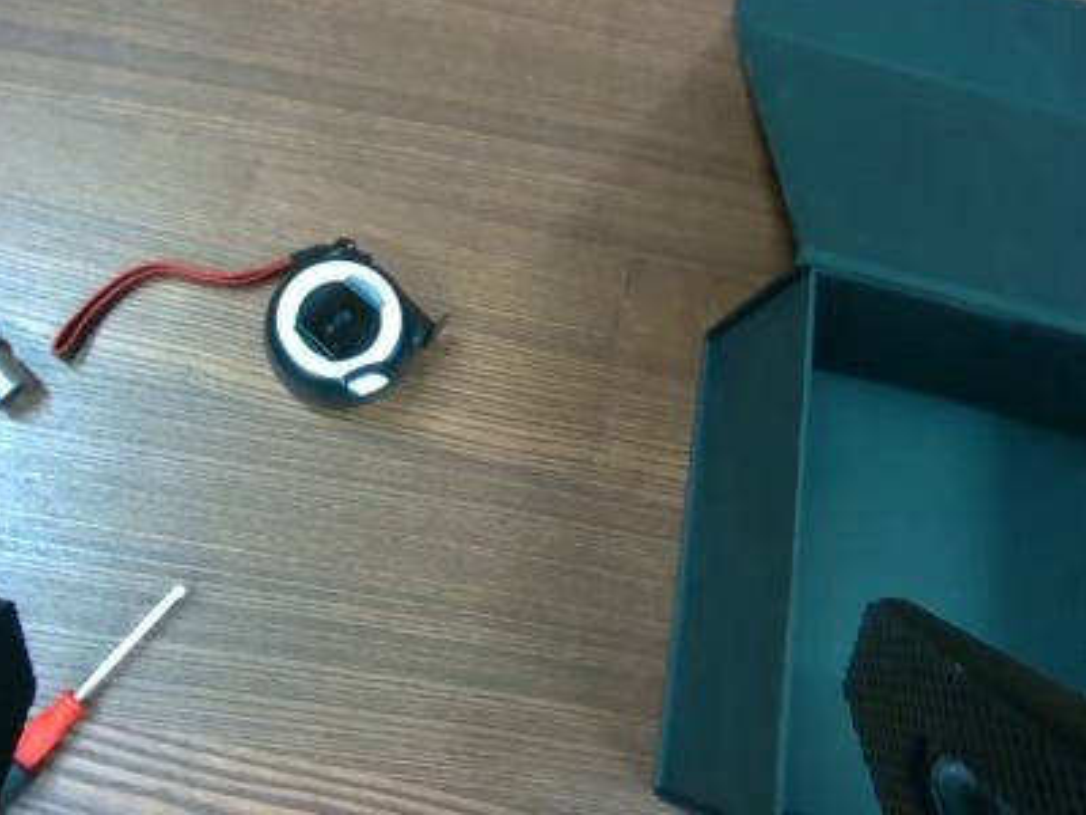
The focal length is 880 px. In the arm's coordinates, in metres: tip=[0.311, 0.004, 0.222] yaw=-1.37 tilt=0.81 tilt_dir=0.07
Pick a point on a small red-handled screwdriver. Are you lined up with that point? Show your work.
Small red-handled screwdriver: pixel (50, 723)
Going straight down, the gripper lands at: (358, 641)
Error right in the picture ≈ -0.101 m
Error up in the picture ≈ -0.028 m
Picture right, in the arm's axes = (cos(yaw), sin(yaw)) = (cos(-1.37), sin(-1.37)) = (0.199, -0.980)
Picture up, in the arm's axes = (-sin(yaw), cos(yaw)) = (0.980, 0.199)
Move = error right × picture right + error up × picture up = -0.101 × (0.199, -0.980) + (-0.028) × (0.980, 0.199) = (-0.048, 0.093) m
Goal = tip + move = (0.311, 0.004) + (-0.048, 0.093) = (0.263, 0.097) m
Length of the move = √((-0.048)² + 0.093²) = 0.105 m
Lined up (within 0.02 m)? 0.105 ≥ 0.02, so no
